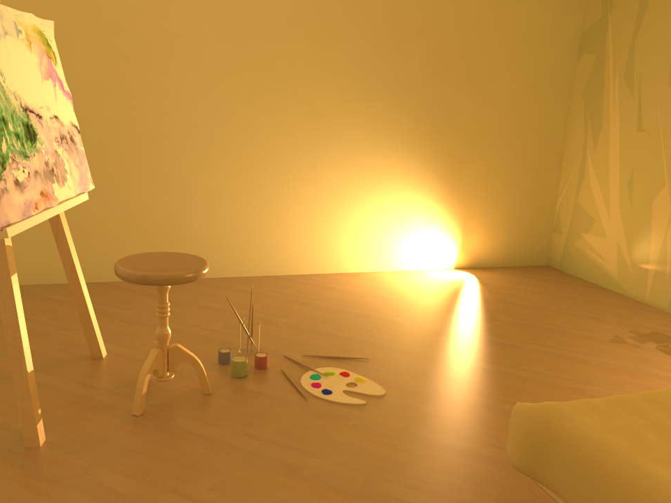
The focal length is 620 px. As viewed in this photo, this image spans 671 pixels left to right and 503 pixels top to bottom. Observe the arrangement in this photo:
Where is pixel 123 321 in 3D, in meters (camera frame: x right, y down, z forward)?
(-1.11, 0.37, 3.26)

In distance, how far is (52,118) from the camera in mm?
2475

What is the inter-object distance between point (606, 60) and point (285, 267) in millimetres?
2733

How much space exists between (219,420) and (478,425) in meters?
0.99

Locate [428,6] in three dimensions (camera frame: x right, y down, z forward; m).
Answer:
(0.63, -1.67, 4.22)

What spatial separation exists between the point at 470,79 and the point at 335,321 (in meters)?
2.15

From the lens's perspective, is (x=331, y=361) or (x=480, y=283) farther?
(x=480, y=283)

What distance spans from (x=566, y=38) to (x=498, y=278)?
6.15 ft

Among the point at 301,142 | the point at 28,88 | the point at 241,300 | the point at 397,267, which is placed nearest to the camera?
the point at 28,88

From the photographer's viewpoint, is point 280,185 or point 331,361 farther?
point 280,185

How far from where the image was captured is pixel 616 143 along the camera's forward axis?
4.36 meters

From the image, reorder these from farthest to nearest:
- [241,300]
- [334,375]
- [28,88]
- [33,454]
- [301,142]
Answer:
[301,142], [241,300], [334,375], [28,88], [33,454]

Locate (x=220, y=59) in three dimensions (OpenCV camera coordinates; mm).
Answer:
(-713, -1185, 3849)

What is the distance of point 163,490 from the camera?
188 centimetres

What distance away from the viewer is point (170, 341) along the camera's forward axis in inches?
119

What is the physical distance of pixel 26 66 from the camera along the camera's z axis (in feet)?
7.60

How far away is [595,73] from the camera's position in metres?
4.54

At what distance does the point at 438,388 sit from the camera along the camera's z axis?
268 cm

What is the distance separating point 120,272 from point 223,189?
1871 mm

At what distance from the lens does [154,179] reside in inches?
153

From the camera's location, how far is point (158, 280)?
220 cm

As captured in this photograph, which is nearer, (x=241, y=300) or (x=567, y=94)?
(x=241, y=300)

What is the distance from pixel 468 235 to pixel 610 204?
3.37ft
